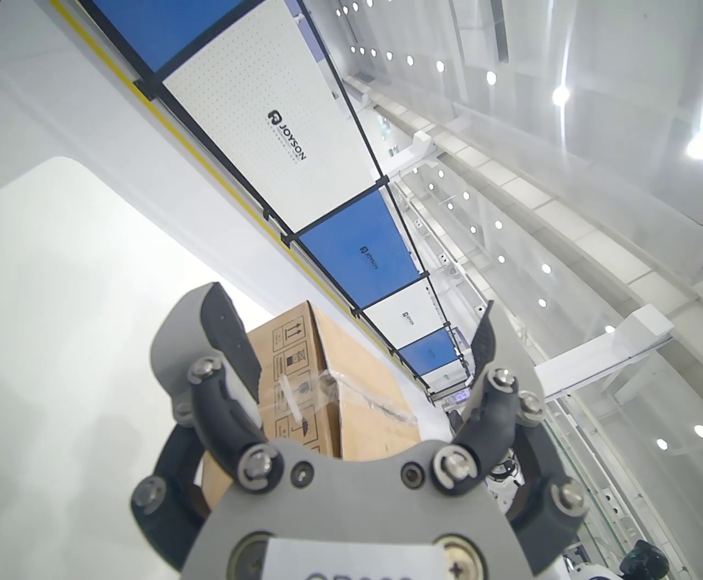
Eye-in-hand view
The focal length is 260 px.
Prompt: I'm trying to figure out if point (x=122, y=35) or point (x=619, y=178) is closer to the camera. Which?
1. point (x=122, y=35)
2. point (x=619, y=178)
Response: 1

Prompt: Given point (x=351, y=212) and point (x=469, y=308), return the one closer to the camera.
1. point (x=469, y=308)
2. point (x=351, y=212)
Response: 2

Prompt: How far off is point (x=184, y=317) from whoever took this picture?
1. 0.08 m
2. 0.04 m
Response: 1

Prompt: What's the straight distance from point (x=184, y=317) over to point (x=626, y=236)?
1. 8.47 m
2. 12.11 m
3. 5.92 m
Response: 3

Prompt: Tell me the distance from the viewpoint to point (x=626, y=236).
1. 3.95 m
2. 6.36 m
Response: 1

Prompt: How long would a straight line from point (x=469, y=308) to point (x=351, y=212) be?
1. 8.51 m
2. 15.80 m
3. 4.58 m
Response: 3

